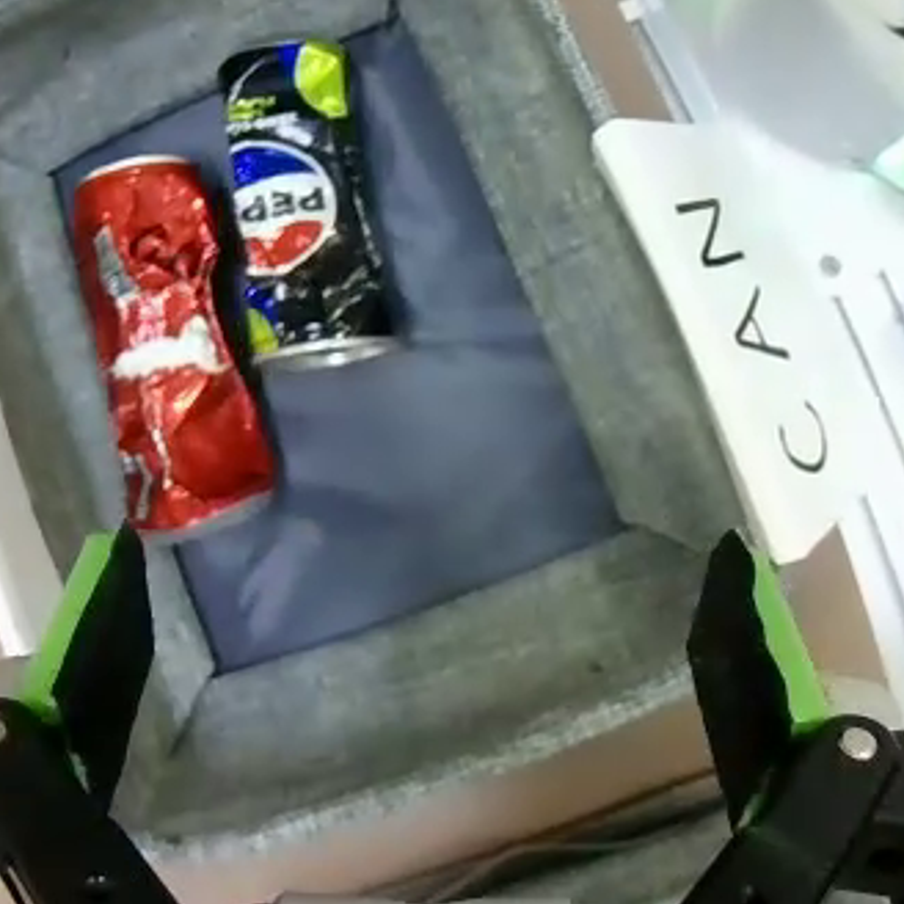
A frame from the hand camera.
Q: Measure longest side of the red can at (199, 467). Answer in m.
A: Approximately 0.130 meters.
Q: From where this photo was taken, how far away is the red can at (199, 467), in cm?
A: Approximately 32.9 centimeters.
